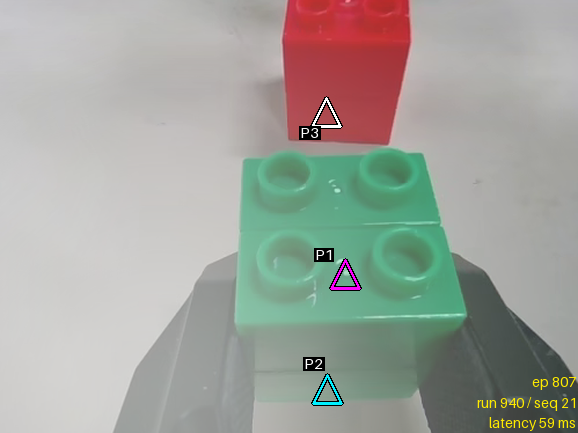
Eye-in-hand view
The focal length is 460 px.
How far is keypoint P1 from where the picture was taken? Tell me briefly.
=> 0.069 m or so.
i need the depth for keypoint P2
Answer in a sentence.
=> Keypoint P2 sits about 0.085 m away.
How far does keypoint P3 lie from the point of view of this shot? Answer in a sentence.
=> It's 0.130 m away.
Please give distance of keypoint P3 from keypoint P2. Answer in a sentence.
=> I get 0.077 m.
